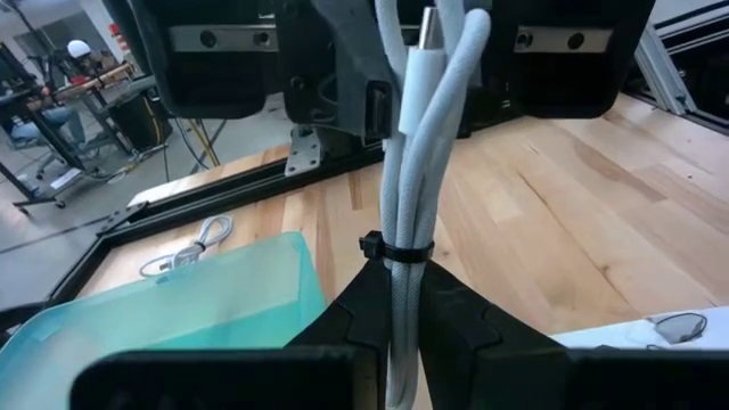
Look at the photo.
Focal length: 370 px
Input: The spot at pixel 170,48 vs the spot at pixel 399,175, which is nearer the lens?
Output: The spot at pixel 399,175, it seems.
Input: What is the depth value of the spot at pixel 468,43? Roughly is fine.
Output: Estimated at 0.07 meters.
Input: Estimate the distance between the camera and the spot at pixel 101,84. Roughly is fine.
Output: Looks like 3.61 meters.
Input: Camera distance of the spot at pixel 206,29? Roughly is fine.
Output: It's about 0.14 meters away.
